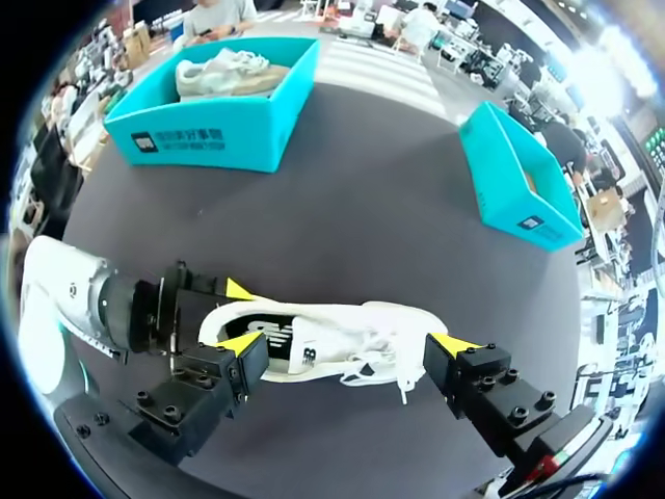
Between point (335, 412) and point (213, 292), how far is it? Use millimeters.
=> It comes to 219 mm.
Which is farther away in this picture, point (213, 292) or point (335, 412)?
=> That would be point (335, 412).
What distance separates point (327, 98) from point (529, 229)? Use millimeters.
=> 553 mm or so.
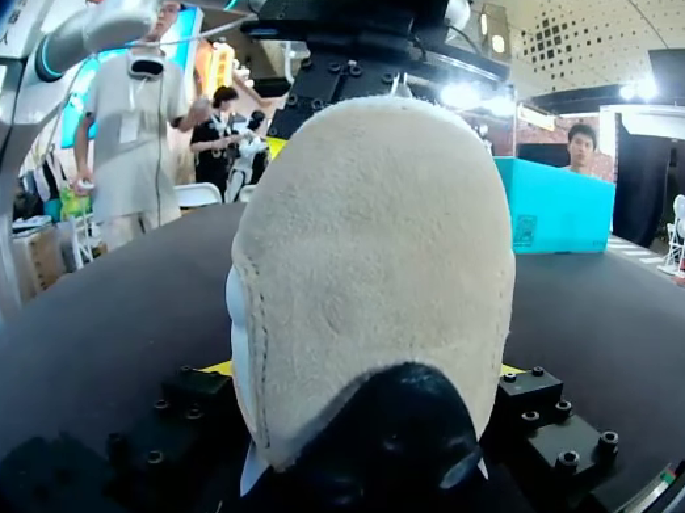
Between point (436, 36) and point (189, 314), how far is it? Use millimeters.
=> It comes to 249 mm.
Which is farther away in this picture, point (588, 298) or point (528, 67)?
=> That would be point (528, 67).
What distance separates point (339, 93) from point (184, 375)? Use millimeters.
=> 123 mm or so.
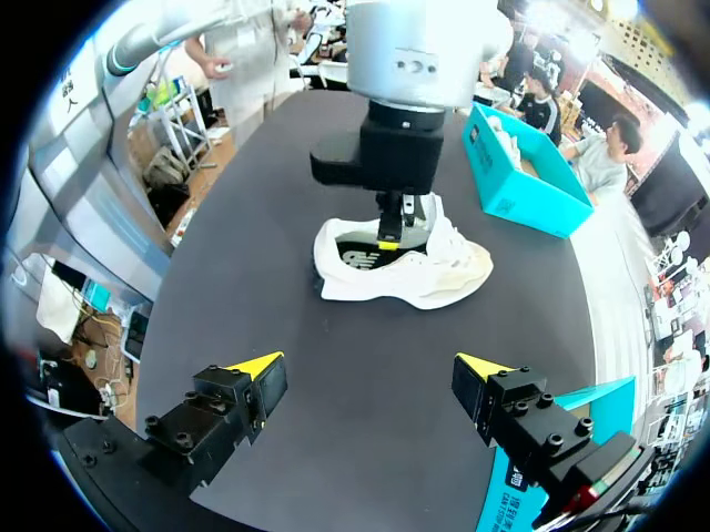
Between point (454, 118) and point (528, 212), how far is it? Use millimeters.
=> It comes to 532 mm.
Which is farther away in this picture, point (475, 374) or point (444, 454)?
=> That would be point (444, 454).
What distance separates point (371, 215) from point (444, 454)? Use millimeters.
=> 436 mm or so.
